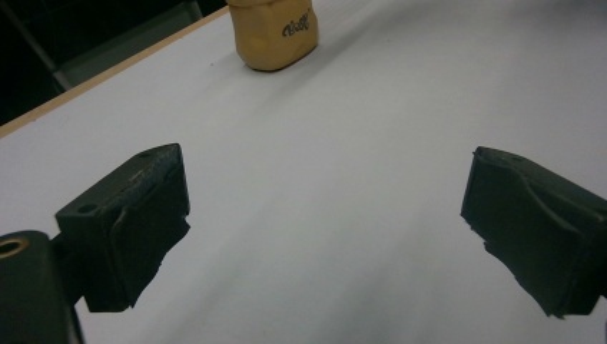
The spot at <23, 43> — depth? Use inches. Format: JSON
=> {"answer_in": 47.9}
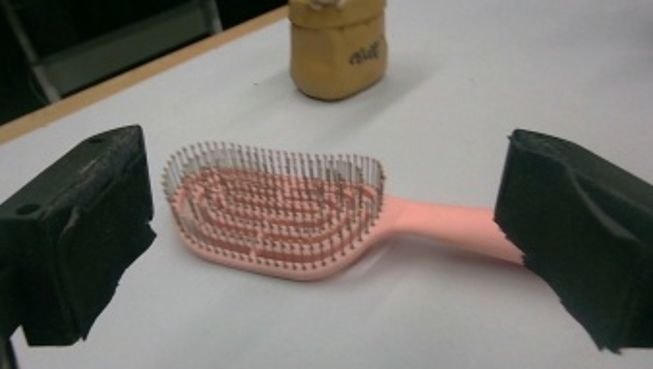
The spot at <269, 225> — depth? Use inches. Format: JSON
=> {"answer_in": 8.7}
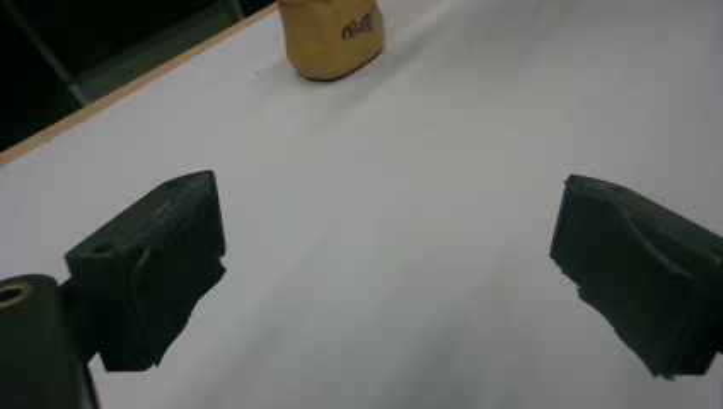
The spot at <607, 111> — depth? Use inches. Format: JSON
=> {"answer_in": 8.2}
